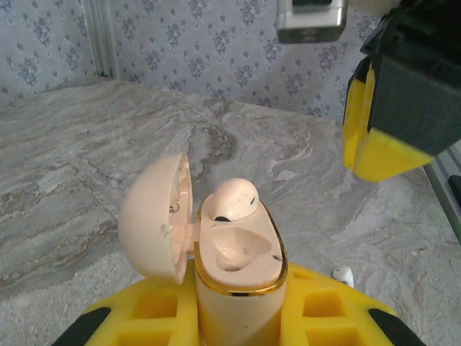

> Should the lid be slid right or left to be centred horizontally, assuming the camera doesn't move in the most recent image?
right
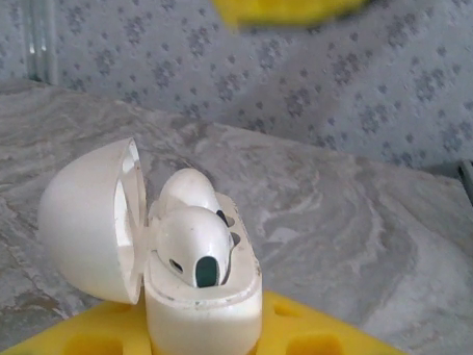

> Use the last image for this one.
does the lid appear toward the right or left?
left
